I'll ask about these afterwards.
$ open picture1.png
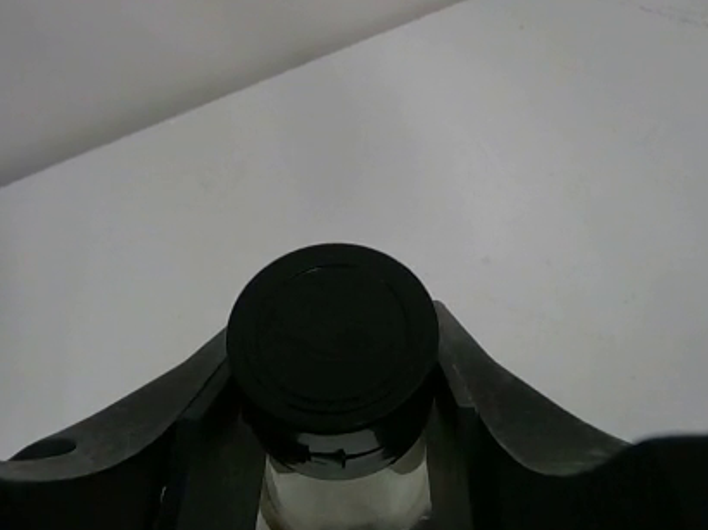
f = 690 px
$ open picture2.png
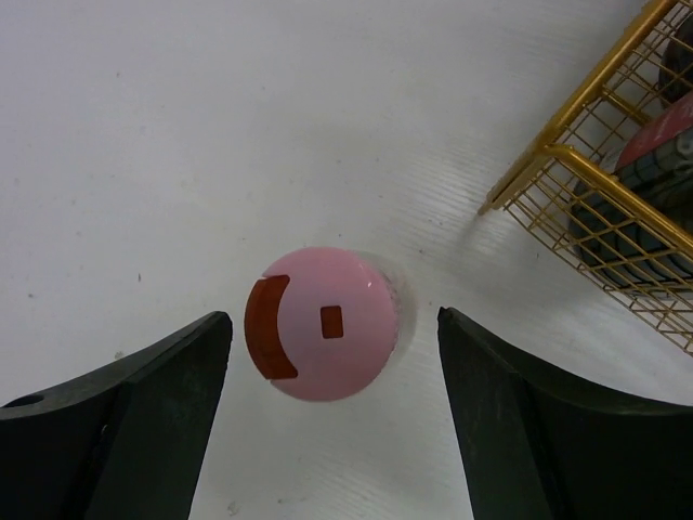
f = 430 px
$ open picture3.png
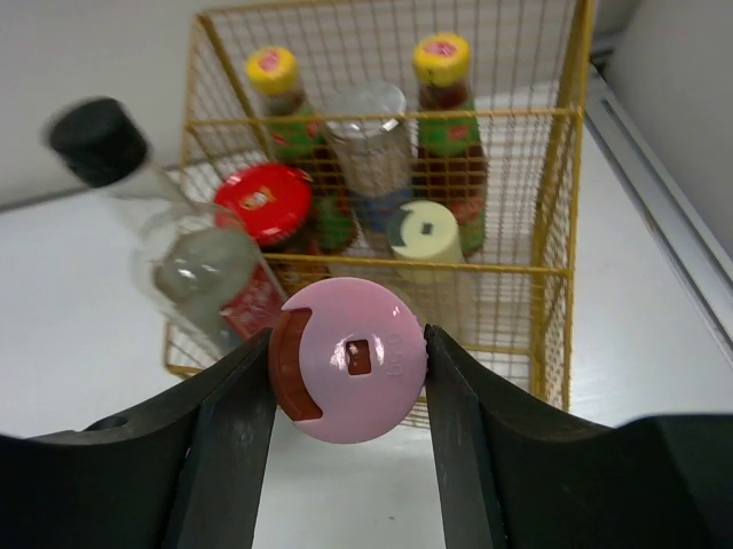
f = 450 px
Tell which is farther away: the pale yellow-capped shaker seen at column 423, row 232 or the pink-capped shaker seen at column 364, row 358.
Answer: The pale yellow-capped shaker.
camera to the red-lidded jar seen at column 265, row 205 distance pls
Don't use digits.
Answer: Twenty-nine centimetres.
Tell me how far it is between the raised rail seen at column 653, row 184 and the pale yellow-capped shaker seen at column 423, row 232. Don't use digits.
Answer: Thirty-three centimetres.
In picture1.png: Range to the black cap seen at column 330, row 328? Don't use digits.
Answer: Eleven centimetres.
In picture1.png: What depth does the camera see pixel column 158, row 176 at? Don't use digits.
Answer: Fifty-two centimetres.
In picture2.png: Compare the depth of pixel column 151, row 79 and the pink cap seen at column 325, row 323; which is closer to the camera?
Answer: The pink cap seen at column 325, row 323.
